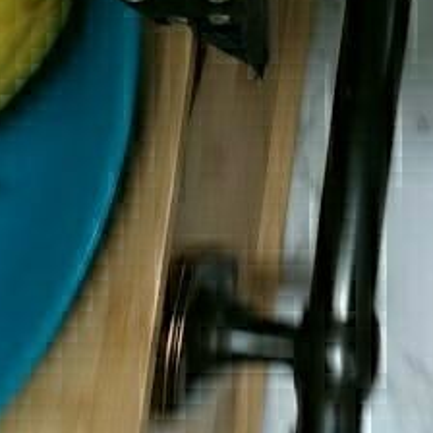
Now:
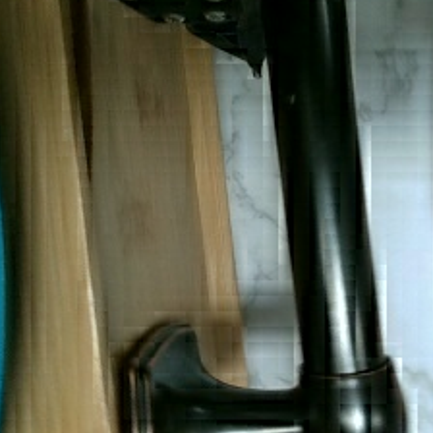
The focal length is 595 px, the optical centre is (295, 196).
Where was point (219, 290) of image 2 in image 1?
[266, 244]
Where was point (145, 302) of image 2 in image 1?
[203, 226]
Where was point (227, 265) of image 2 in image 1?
[276, 226]
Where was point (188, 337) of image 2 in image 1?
[232, 265]
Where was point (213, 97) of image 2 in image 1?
[298, 86]
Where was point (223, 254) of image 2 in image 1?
[275, 215]
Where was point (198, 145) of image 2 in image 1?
[276, 122]
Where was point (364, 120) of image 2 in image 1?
[420, 132]
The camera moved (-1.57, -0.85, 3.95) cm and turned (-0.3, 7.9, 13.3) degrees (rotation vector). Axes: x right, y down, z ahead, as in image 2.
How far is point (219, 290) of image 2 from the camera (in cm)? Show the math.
In image 1: (266, 244)
Lens distortion: small
With the camera's turn undone = (266, 244) rotated by (0.3, -7.9, -13.3) degrees = (195, 257)
Disparity in y = 257 - 290 = -33 px
Pixels from centre = 257 - 196 = 61 px
Depth = (focal length × move down - pixels from centre × move ahead) / disparity = (595 × (-0.85) - 61 × 3.95) / (-33) = (-505.75 - 240.95) / (-33) = -746.7 / (-33) = 22.6 cm
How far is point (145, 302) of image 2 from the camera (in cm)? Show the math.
In image 1: (203, 226)
Lens distortion: small
With the camera's turn undone = (203, 226) rotated by (0.3, -7.9, -13.3) degrees = (127, 254)
Disparity in y = 254 - 302 = -48 px
Pixels from centre = 254 - 196 = 58 px
Depth = (focal length × move down - pixels from centre × move ahead) / disparity = (595 × (-0.85) - 58 × 3.95) / (-48) = (-505.75 - 229.1) / (-48) = -734.85 / (-48) = 15.3 cm
